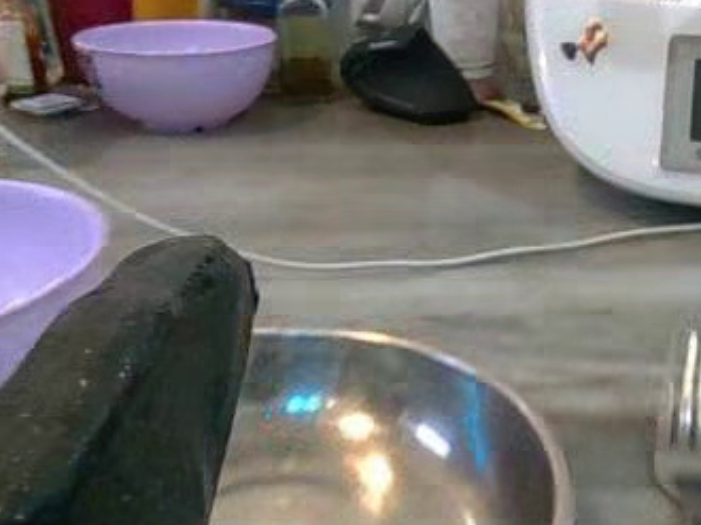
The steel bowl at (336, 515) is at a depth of 9.5 in.
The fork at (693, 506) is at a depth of 9.4 in.
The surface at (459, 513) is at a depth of 9.1 in.
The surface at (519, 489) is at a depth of 8.7 in.
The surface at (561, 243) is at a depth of 16.8 in.
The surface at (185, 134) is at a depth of 24.4 in.
